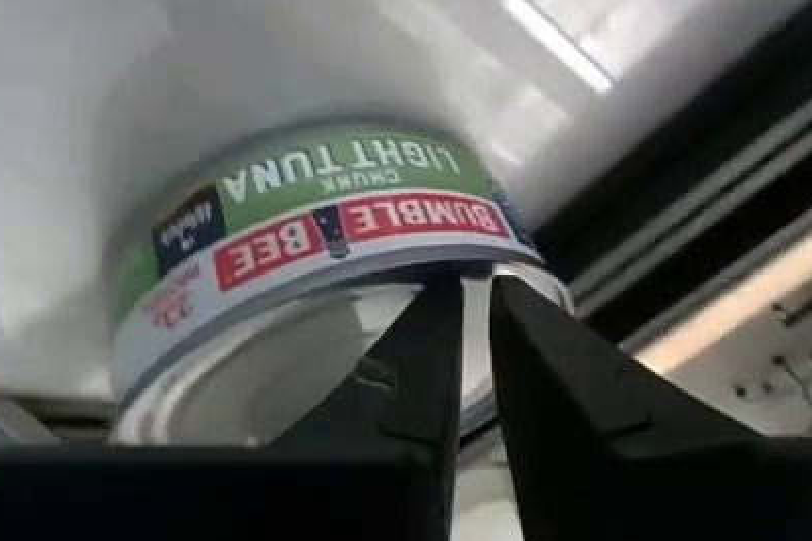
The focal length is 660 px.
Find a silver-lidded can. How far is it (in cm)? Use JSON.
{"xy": [271, 261], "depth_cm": 10.7}
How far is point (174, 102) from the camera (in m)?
0.12
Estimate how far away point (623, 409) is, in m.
0.06
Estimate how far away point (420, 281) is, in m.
0.12
